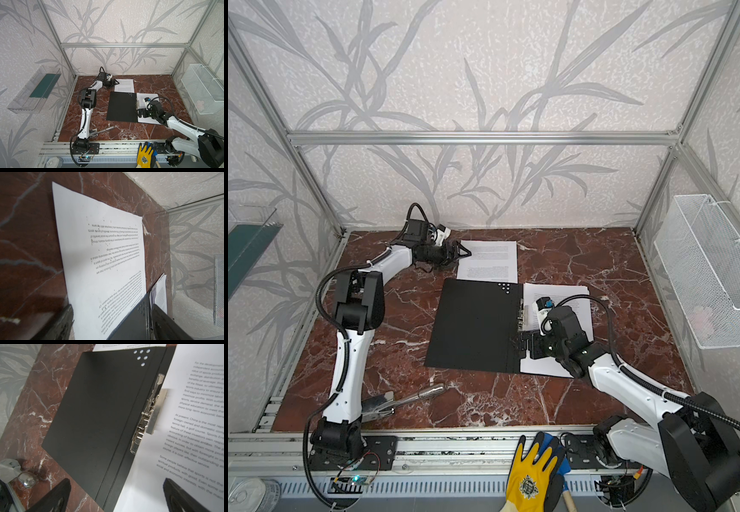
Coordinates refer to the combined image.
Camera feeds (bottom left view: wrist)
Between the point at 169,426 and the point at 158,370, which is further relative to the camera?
the point at 158,370

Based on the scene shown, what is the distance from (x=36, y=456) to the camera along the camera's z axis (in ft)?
0.983

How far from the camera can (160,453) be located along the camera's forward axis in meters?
0.140

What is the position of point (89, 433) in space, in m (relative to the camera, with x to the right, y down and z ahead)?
(-0.052, 0.012, 0.220)

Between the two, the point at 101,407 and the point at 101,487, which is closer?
the point at 101,487

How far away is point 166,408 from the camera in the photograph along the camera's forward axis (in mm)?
150

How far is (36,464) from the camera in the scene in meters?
0.292

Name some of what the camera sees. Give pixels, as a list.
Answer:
- clip [149,413]

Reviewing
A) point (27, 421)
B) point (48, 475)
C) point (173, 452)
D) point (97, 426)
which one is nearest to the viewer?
point (173, 452)

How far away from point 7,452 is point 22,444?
118 mm

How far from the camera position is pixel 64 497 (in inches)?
3.31

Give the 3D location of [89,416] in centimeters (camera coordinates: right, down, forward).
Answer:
(-5.4, -2.7, 23.3)

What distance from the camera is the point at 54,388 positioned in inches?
13.81

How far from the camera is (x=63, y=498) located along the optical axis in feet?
0.272

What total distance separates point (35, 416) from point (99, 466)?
337 millimetres

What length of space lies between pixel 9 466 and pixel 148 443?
0.441 metres

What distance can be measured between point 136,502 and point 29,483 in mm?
249

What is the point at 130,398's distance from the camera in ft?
0.625
